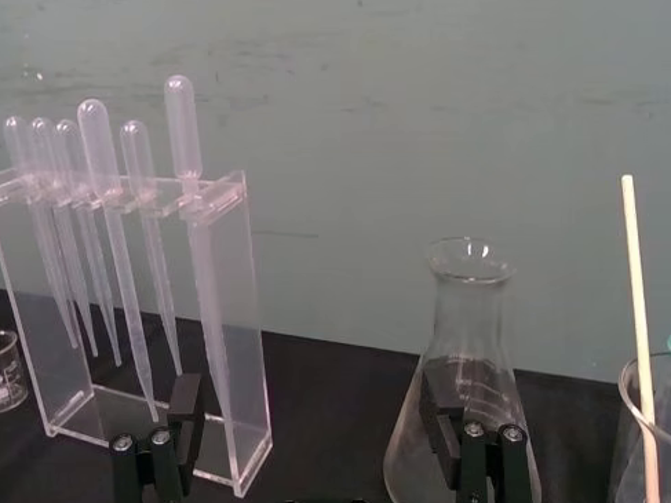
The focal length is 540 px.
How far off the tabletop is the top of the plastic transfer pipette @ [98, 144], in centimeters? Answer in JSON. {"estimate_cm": 22.7}
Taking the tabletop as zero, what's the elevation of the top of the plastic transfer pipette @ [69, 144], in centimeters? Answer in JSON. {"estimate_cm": 21.5}
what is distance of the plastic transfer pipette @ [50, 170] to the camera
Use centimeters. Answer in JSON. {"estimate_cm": 31.4}
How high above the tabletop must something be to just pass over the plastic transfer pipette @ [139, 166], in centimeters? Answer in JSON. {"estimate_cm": 21.6}
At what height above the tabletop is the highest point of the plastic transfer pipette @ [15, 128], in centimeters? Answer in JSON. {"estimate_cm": 21.6}
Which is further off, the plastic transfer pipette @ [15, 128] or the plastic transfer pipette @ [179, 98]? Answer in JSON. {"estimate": "plastic transfer pipette @ [15, 128]"}
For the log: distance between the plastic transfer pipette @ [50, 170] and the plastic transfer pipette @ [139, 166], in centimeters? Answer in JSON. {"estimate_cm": 7.5}
